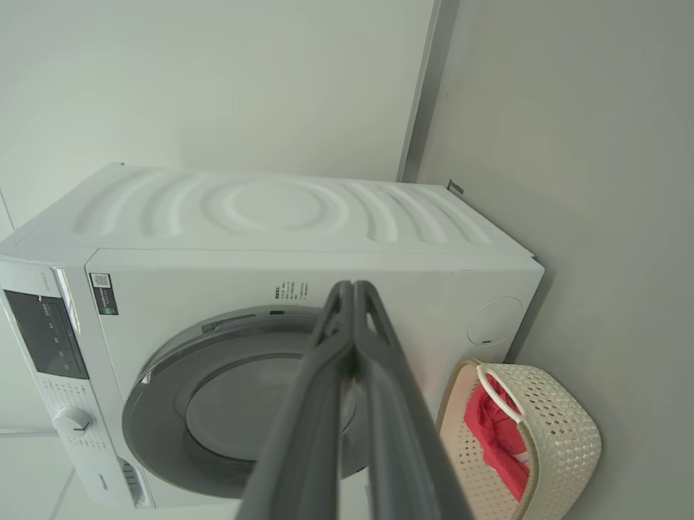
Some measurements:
distance from the spot at (84, 305) to the spot at (353, 256) (inches): 14
farthest of the spot at (442, 63) and the spot at (84, 305): spot at (442, 63)
point-to-point distance the spot at (442, 63)–the spot at (29, 170) (inches): 44
camera-to-spot at (244, 157) distance (inches): 37
spatial distance the spot at (244, 157) to the spot at (632, 45) (inches): 31
lens-to-spot at (29, 170) distance (inches): 36
the spot at (632, 45) camera range (inches): 19
